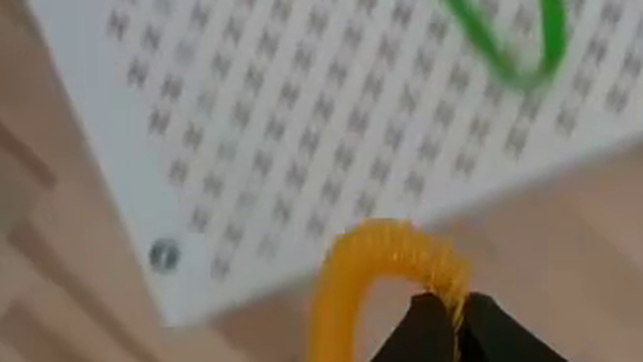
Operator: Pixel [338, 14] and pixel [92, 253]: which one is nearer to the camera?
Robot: Pixel [338, 14]
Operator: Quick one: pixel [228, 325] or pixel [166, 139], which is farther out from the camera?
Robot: Pixel [228, 325]
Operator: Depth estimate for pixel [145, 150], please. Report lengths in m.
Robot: 0.198m
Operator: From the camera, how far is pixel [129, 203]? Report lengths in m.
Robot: 0.198m
